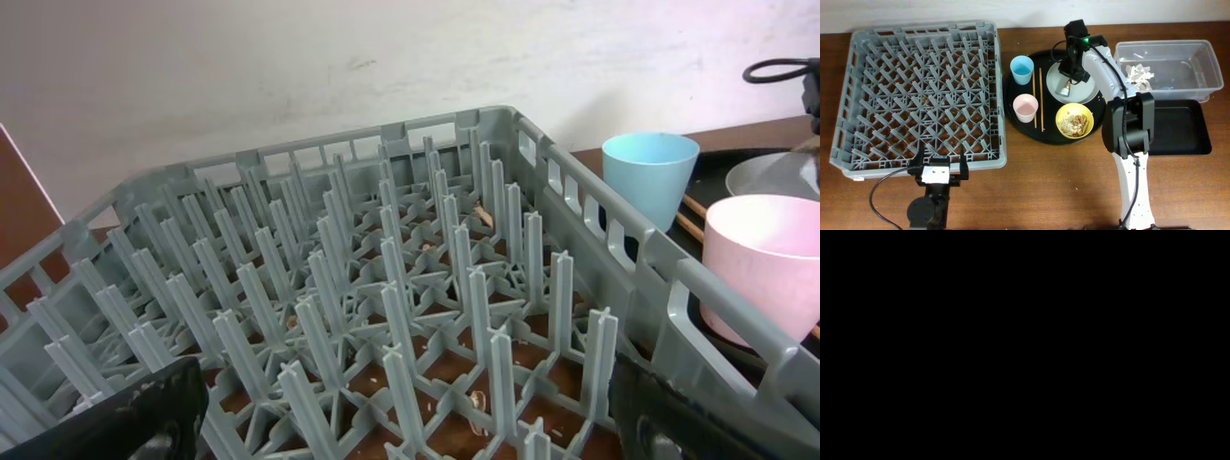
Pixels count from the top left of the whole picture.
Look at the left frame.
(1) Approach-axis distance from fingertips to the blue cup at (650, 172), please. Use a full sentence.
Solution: Along the gripper's pointing direction, the blue cup at (650, 172) lies ahead of the fingertips by 271 millimetres.
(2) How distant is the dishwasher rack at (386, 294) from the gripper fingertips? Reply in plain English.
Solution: Distance from the fingertips to the dishwasher rack at (386, 294): 151 millimetres.
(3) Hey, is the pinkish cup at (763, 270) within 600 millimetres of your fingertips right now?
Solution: Yes.
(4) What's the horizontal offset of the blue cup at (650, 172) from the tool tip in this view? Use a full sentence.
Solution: The arm's lateral step to align the jaws with the blue cup at (650, 172) is 205 millimetres right.
